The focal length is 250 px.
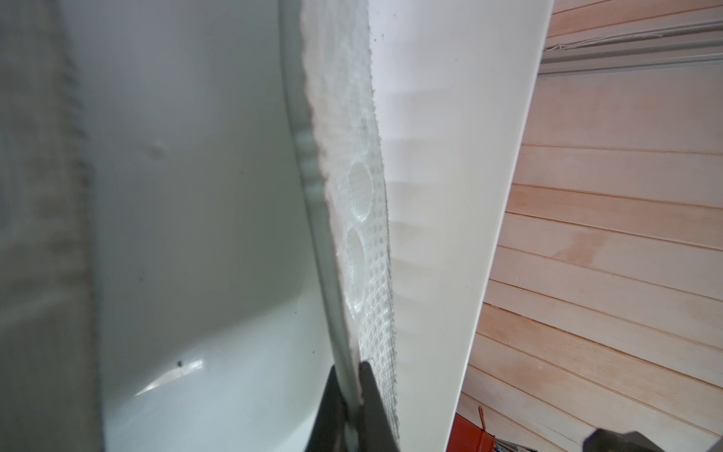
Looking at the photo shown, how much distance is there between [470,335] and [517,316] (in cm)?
47.1

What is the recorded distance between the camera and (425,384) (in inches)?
5.97

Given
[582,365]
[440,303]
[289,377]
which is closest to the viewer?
[289,377]

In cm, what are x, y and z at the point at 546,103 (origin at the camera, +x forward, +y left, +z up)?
(45.5, -34.6, 21.6)

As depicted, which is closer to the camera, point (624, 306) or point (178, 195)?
point (178, 195)

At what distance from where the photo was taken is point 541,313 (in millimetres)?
485

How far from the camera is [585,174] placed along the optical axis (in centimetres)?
43.7

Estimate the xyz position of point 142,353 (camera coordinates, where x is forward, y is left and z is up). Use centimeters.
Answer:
(6.6, 5.5, -3.0)

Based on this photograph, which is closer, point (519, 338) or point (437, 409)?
point (437, 409)

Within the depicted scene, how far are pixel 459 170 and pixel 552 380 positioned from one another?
0.562m

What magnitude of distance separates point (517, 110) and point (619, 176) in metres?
0.480

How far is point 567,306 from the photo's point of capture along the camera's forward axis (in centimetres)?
46.3

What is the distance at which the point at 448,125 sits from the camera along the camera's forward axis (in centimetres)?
11.8

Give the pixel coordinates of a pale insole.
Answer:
(354, 203)

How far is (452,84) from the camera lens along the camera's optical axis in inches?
4.46

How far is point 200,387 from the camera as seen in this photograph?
0.082 metres

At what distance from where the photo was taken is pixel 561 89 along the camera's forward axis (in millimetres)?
443

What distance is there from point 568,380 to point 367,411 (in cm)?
59.3
